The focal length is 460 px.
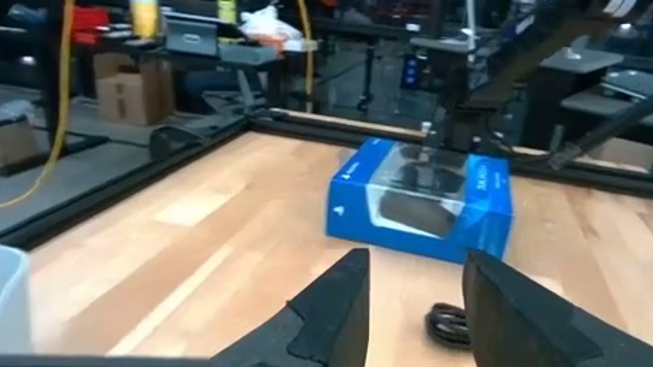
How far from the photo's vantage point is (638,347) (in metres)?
0.057

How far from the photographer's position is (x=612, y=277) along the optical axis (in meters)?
0.433

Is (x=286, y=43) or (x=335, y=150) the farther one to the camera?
(x=286, y=43)

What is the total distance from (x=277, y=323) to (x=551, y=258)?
466mm

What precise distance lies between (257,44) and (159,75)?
136.3 cm

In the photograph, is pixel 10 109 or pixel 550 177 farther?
pixel 10 109

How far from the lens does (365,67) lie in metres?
3.461

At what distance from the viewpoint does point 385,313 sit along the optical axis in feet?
1.216

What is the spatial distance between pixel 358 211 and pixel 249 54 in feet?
6.202

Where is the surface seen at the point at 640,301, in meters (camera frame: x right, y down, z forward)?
(0.293, 0.110, 0.395)

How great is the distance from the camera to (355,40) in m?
3.417

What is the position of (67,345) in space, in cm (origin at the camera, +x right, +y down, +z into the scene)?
(-17.5, 11.1, 32.8)

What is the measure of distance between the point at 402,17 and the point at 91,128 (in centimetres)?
233.1

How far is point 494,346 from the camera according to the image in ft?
0.262

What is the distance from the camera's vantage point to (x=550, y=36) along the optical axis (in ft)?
1.682

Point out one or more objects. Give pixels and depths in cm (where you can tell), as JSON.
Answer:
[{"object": "flat blue controller box", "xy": [420, 203], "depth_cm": 44.9}, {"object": "mid-table black cable", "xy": [447, 323]}]

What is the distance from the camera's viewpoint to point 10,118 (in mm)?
2826

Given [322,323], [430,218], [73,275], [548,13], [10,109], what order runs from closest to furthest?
[322,323], [73,275], [430,218], [548,13], [10,109]
